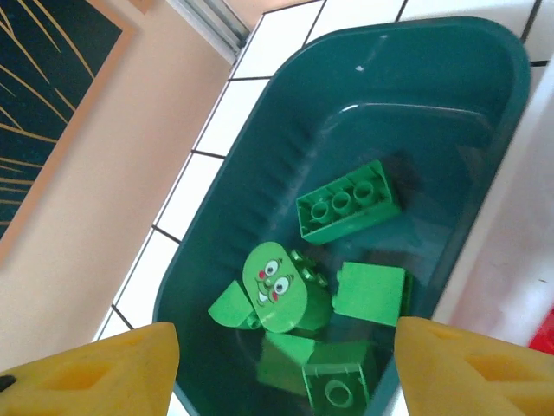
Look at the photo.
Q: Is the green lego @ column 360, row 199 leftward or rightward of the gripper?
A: right
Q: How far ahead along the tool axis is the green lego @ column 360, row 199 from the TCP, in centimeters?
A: 12.6 cm
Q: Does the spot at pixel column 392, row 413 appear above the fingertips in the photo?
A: no
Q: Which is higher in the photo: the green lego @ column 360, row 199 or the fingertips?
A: the green lego @ column 360, row 199
